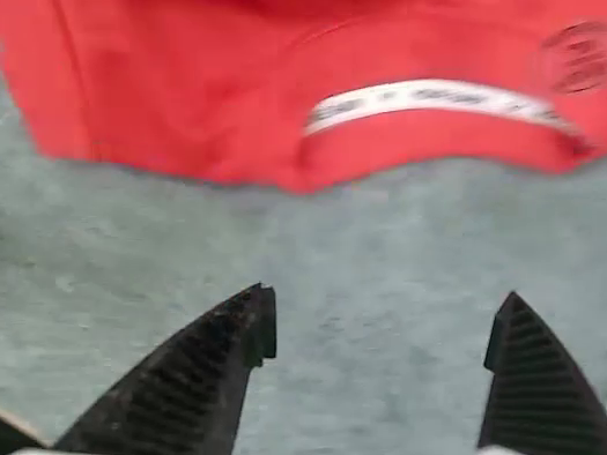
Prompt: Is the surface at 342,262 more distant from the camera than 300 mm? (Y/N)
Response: N.

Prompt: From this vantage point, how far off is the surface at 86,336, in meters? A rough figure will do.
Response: 0.24 m.

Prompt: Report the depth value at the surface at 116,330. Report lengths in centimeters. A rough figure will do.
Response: 24 cm.

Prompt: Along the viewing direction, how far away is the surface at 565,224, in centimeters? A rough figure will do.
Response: 21 cm.

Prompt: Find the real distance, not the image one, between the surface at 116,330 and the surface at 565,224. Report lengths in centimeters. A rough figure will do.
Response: 20 cm.

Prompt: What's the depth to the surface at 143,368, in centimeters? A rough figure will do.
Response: 10 cm.

